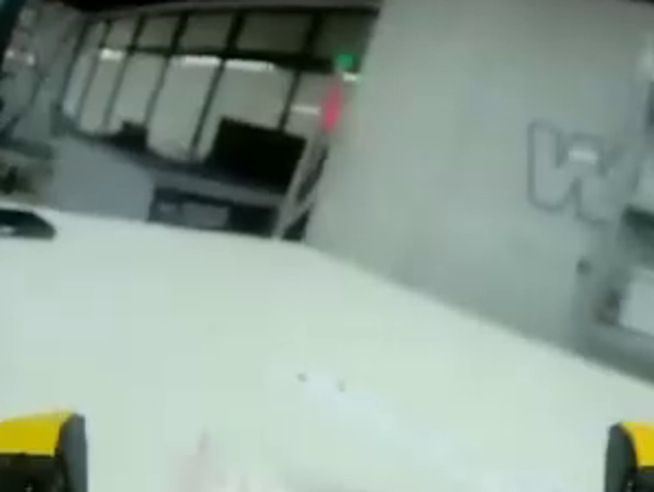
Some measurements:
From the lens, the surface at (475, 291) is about 9.2 feet away.
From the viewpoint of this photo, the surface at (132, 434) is 0.7 feet away.
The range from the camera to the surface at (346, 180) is 10.4 feet.
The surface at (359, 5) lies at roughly 11.9 feet from the camera.
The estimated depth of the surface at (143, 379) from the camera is 1.0 feet.
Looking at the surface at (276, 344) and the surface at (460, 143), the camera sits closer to the surface at (276, 344).
